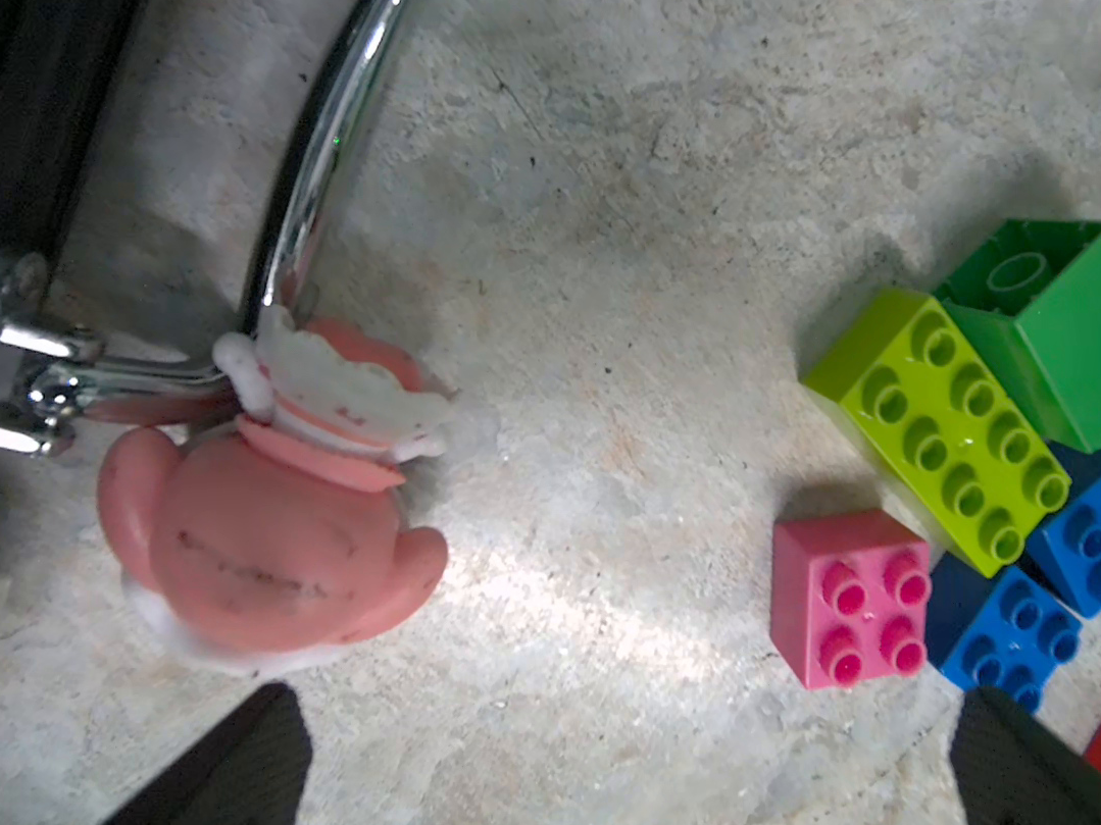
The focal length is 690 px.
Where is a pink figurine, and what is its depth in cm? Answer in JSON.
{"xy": [269, 557], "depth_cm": 11.0}
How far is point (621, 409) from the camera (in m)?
0.16
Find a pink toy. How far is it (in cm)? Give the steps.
Location: (848, 566)
Edges: (771, 603), (928, 594)
Size in the image = sqrt((928 - 771)^2 + (603 - 594)^2) = 157 px
Physical size: about 3.6 cm
Distance = focal length * physical size / size in the image = 690 * 3.6 / 157 = 15.8 cm
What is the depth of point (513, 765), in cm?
16.6
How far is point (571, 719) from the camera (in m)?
0.17
